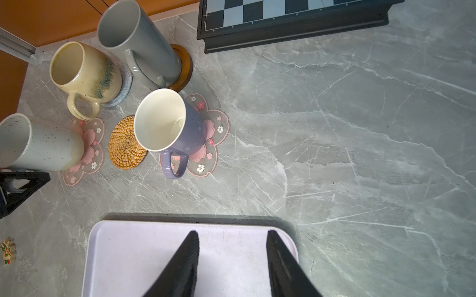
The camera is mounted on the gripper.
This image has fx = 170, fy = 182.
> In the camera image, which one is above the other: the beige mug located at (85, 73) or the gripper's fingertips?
The beige mug located at (85, 73).
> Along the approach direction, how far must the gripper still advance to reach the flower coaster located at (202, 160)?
19.8 cm.
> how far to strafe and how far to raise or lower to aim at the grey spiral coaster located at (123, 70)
26.1 cm to the left, 5.9 cm up.
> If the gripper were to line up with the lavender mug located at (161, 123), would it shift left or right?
Left.
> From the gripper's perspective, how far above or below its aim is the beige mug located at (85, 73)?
6.2 cm up.
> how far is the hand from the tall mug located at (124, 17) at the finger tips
33.9 cm.
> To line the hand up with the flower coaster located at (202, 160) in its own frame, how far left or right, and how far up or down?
5.8 cm to the left, 7.1 cm down.
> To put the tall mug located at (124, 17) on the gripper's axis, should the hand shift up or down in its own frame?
Up.
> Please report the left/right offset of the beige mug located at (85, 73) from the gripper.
26.6 cm to the left.
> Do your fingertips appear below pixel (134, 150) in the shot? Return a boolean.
True.
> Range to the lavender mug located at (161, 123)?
28.7 cm.
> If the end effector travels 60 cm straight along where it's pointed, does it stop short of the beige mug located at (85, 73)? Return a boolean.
False
